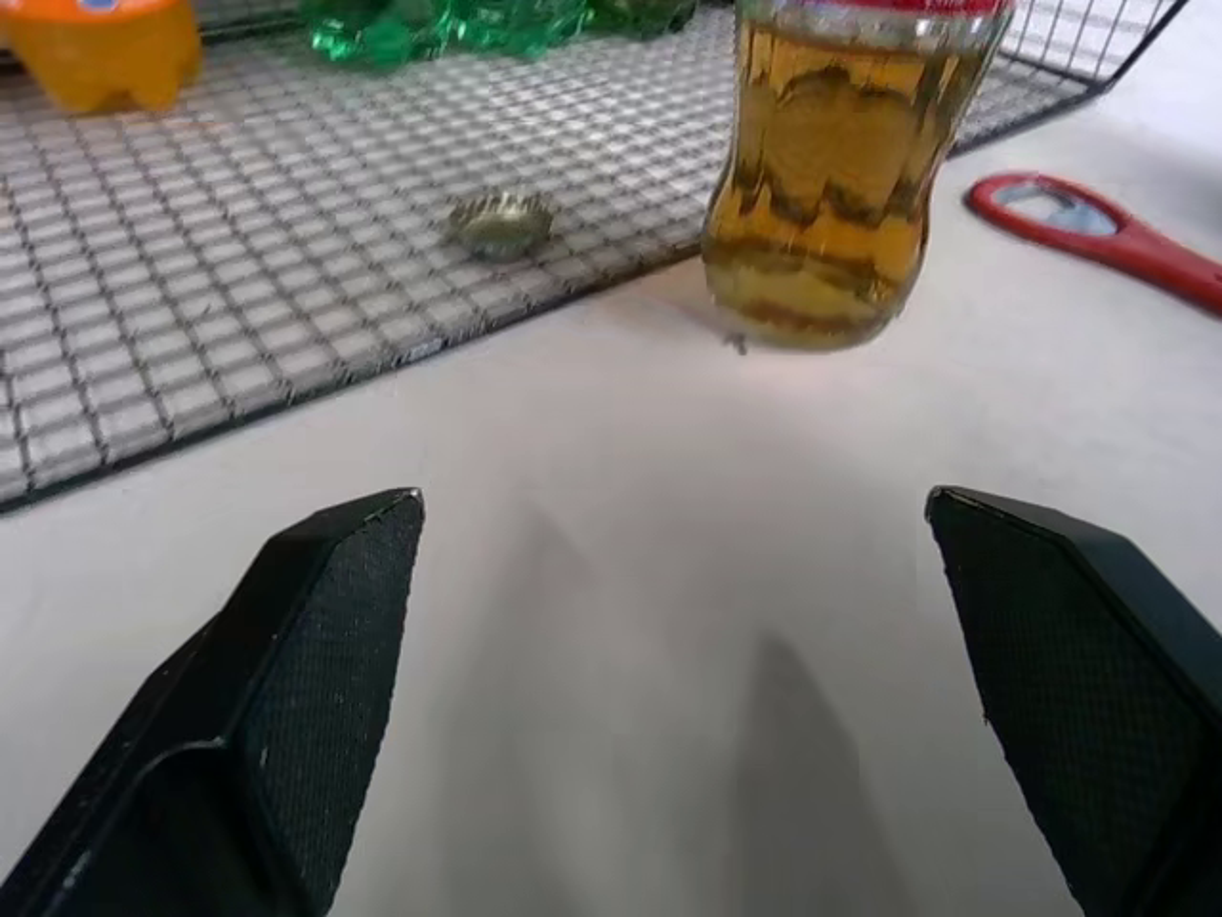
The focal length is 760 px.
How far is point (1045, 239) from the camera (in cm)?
21.9
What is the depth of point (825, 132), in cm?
15.7
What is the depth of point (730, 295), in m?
0.188
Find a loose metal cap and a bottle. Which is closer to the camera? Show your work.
Loose metal cap: pixel (501, 224), depth ≈ 20.2 cm
Bottle: pixel (854, 161), depth ≈ 16.0 cm
Comparison: 16.0 < 20.2
Answer: bottle
